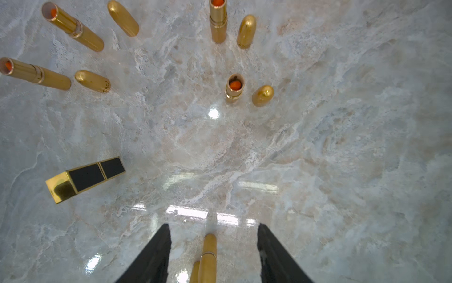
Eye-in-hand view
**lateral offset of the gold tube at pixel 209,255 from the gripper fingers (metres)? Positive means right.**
-0.009

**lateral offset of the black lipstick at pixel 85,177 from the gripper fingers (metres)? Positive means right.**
-0.131

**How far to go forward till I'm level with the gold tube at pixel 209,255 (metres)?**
0.046

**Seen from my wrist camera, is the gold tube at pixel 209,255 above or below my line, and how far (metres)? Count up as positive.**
-0.103

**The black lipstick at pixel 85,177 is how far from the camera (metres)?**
0.157

